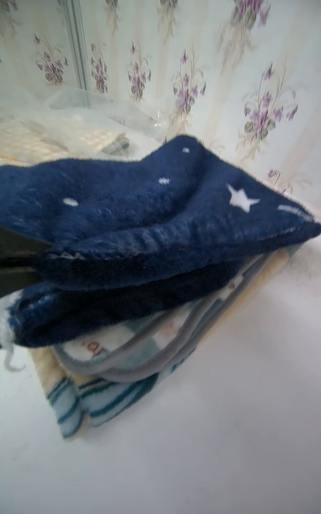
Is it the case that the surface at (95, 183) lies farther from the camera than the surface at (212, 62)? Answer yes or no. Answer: No.
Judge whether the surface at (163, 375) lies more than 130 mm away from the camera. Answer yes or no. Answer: Yes.
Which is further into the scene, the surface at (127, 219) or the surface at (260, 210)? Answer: The surface at (260, 210).
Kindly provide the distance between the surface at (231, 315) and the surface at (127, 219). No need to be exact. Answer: 160 mm.
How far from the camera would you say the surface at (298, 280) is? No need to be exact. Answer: 266 mm.
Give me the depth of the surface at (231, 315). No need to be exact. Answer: 216 mm.
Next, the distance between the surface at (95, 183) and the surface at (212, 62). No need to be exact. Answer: 507 mm.
